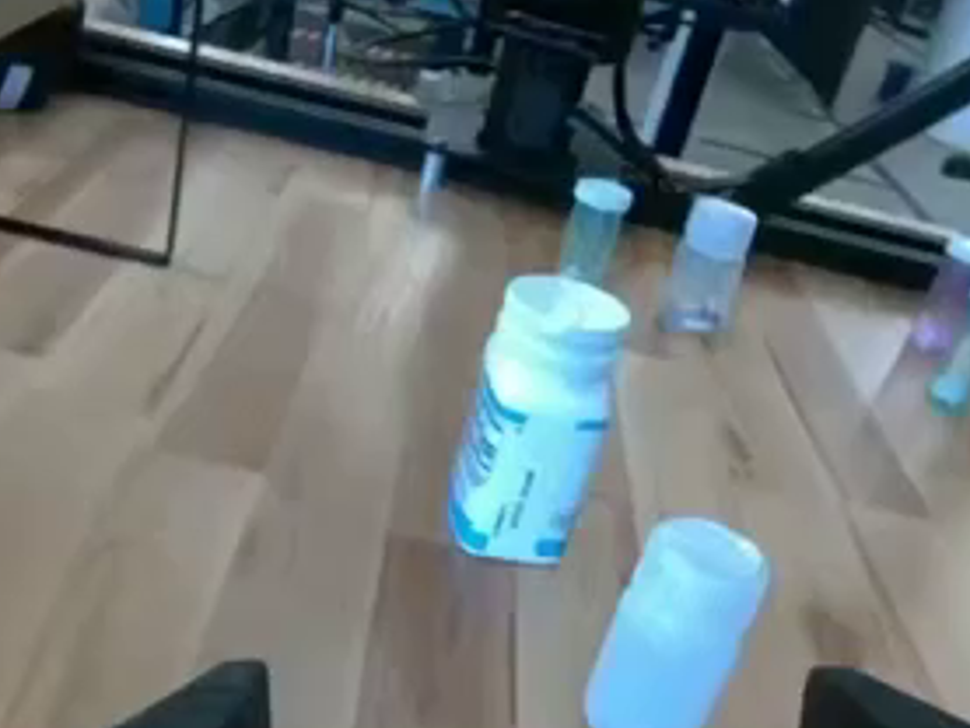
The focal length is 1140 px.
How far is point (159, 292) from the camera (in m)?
0.482
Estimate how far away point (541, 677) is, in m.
0.329
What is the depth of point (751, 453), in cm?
48.1
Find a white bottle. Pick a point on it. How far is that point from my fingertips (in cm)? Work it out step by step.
Where the fingertips would meet: pixel (561, 723), depth ≈ 11.0 cm
White bottle: pixel (537, 428), depth ≈ 34.6 cm
Forward = object depth − fingertip depth = 34.6 − 11.0 = 23.6 cm
Right of the fingertips ≈ 1.4 cm
Down from the fingertips ≈ -4.8 cm
Straight-line distance = √(forward² + right² + down²) = √(23.6² + 1.4² + (-4.8)²) = 24.1 cm
